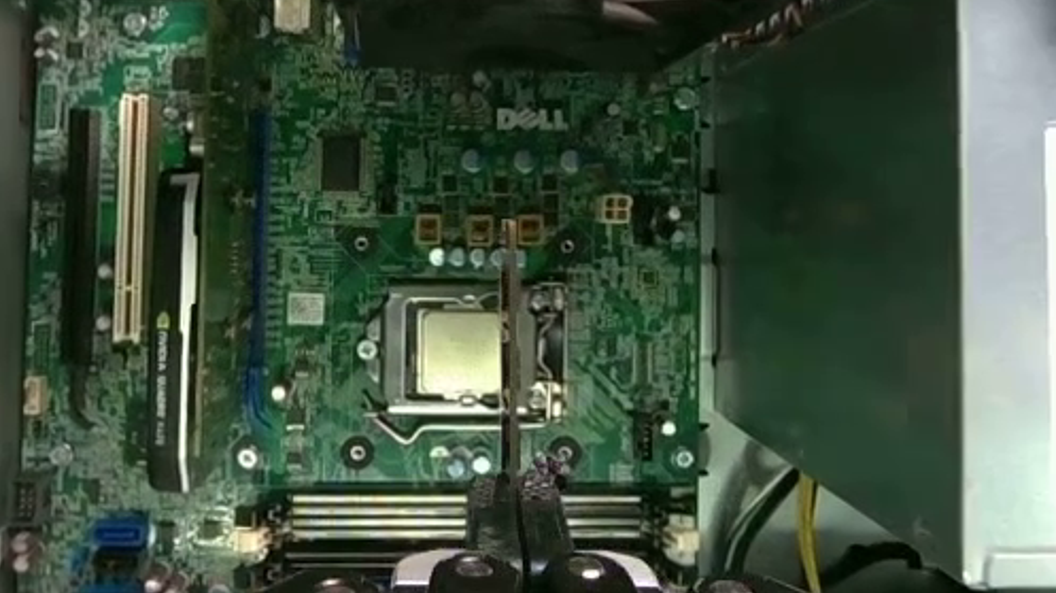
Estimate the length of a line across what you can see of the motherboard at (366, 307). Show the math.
True size ≈ 24.3 cm
Endpoints: (29, 304), (698, 311)
Size in pixels = √((698 - 29)² + (311 - 304)²) = 669 px
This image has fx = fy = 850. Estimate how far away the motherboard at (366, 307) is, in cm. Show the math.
Distance = focal length · true size / size in pixels = 850 · 24.3 / 669 = 30.9 cm
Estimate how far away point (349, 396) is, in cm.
30.4
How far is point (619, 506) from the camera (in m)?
0.304
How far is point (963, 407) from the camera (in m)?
0.170
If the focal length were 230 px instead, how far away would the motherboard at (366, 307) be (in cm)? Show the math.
Distance = focal length · true size / size in pixels = 230 · 24.3 / 669 = 8.4 cm
